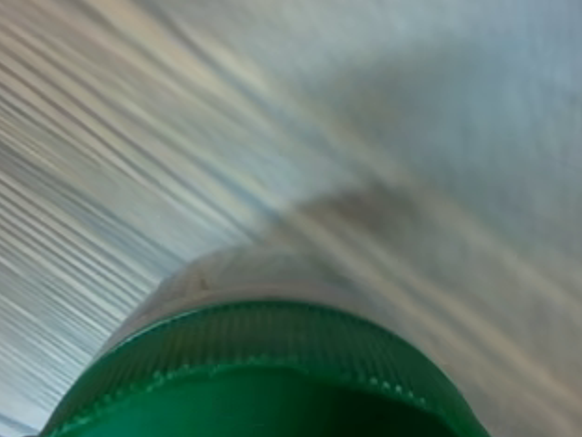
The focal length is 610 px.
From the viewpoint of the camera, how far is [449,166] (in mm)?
211

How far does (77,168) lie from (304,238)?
0.09 m

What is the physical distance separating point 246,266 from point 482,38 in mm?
113

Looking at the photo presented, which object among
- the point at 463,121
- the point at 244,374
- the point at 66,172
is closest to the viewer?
the point at 244,374

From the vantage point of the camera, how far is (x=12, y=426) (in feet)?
0.81

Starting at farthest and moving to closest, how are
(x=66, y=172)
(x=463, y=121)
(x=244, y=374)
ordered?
(x=66, y=172) > (x=463, y=121) > (x=244, y=374)

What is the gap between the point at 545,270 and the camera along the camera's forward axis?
0.21m

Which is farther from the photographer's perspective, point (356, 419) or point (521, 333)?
point (521, 333)

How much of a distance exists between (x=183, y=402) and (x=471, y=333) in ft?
0.57

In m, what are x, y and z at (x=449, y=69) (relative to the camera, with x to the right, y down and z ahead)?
(0.053, -0.050, 0.207)

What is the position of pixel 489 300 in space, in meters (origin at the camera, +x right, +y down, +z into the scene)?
(0.070, 0.029, 0.215)

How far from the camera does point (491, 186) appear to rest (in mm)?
210

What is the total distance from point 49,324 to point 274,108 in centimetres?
12.5

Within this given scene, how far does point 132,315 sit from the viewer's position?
234mm

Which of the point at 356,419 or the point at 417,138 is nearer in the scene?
the point at 356,419

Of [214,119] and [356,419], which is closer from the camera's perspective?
[356,419]

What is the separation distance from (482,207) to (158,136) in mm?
118

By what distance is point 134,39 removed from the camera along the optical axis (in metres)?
0.22

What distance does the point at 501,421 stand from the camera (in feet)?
0.72

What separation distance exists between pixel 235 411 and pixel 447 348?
0.17 m

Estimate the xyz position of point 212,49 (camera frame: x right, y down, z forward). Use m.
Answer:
(-0.028, -0.060, 0.216)

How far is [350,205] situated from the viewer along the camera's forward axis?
0.22 metres

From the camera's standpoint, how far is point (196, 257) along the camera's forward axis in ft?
0.75
